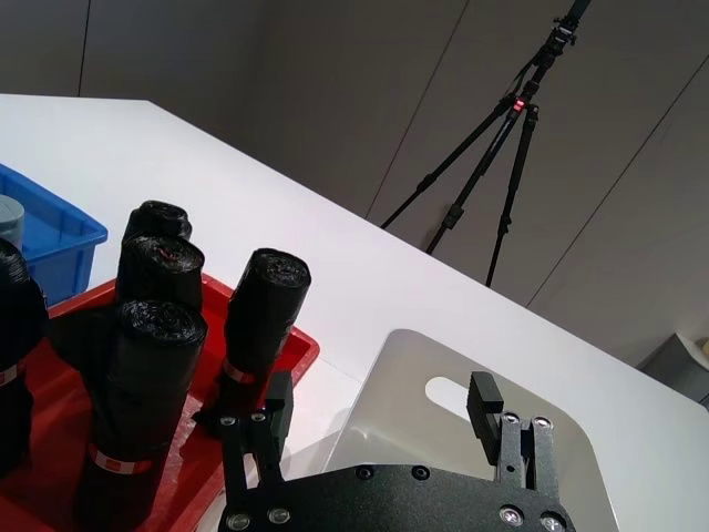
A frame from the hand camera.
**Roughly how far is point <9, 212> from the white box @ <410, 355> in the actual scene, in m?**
Looks like 0.38 m.

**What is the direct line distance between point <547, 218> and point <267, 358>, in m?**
I get 2.67 m.

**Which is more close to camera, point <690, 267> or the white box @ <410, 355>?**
That would be the white box @ <410, 355>.

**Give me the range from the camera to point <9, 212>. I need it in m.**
Close to 0.37 m.

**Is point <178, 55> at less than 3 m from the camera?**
Yep.

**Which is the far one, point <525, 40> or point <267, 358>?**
Point <525, 40> is the farther one.

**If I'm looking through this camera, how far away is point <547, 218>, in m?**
Roughly 2.66 m.

